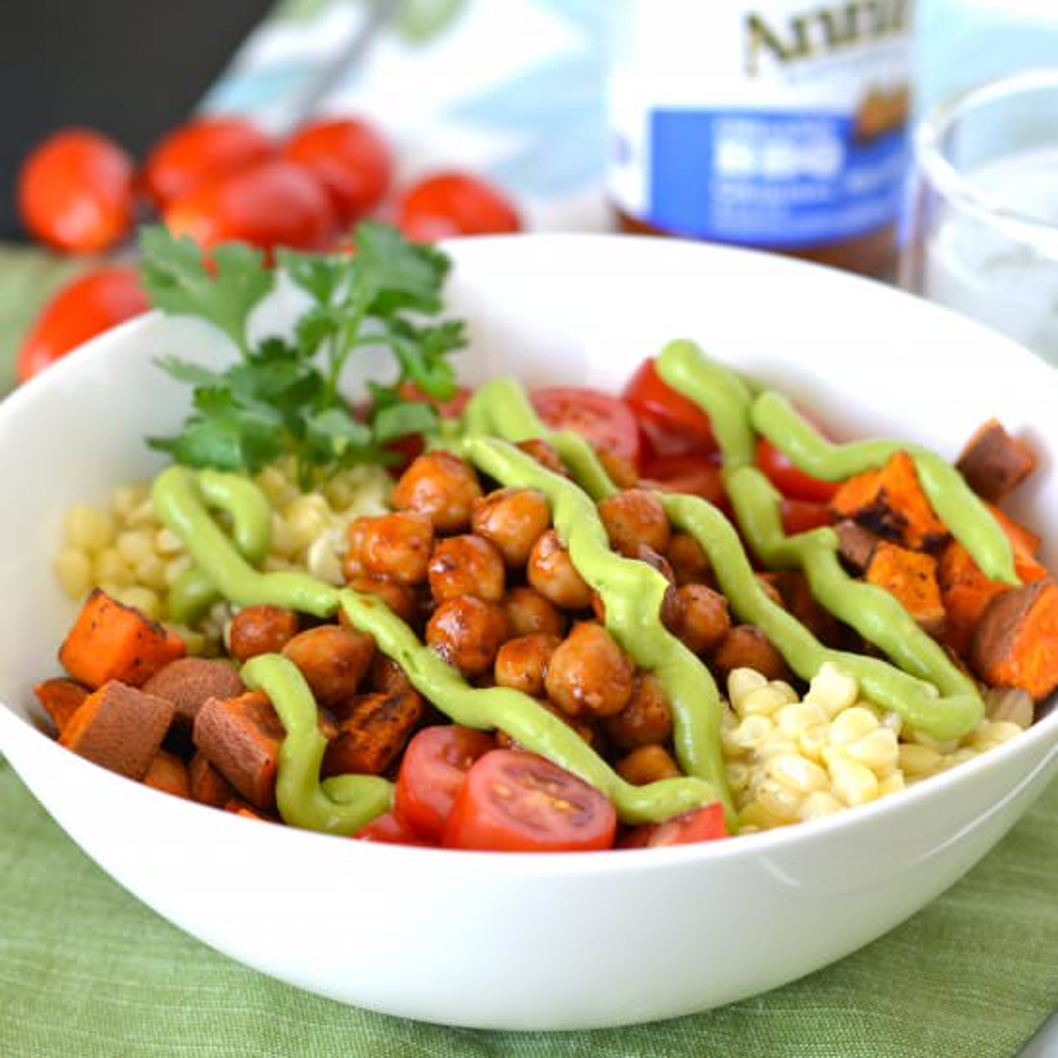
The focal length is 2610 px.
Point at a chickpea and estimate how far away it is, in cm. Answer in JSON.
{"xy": [589, 674], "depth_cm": 36.5}
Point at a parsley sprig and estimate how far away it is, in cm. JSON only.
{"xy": [310, 358], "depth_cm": 46.0}
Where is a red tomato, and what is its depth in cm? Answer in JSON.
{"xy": [528, 808], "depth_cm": 34.6}
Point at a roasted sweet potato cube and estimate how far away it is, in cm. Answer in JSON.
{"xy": [116, 643], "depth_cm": 39.3}
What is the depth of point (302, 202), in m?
0.59
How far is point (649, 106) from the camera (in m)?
0.54
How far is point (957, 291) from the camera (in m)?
0.50
